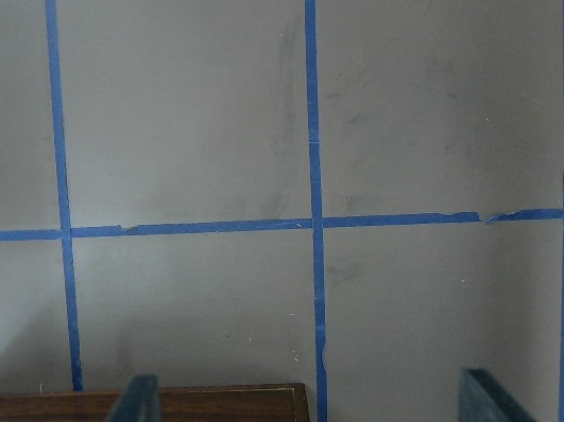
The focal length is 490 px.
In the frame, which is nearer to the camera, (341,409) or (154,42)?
(154,42)

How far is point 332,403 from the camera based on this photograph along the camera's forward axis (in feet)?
1.611

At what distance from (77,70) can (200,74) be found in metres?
0.117

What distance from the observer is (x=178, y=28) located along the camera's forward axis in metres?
0.452

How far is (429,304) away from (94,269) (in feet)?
1.077

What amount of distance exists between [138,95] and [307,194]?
18.5cm

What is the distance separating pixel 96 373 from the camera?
491 millimetres

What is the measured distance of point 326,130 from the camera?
0.462 meters

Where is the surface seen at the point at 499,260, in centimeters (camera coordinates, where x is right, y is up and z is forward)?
(20.8, -4.7, 47.4)

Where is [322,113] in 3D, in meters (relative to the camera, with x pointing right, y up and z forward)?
(0.038, 0.091, 0.460)

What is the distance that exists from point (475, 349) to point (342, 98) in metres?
0.275

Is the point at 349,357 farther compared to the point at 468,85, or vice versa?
the point at 349,357

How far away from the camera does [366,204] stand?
1.539 feet

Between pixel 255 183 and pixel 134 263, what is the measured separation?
0.142 metres

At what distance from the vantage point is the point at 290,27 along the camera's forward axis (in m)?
0.451

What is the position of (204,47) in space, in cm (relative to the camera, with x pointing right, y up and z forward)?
(-7.3, 15.4, 45.4)

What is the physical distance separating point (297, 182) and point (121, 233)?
0.584ft

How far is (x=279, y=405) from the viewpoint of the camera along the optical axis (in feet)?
1.489

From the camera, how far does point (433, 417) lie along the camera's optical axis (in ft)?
1.615

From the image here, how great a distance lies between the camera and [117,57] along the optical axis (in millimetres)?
456

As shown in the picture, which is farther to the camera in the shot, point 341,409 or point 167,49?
point 341,409
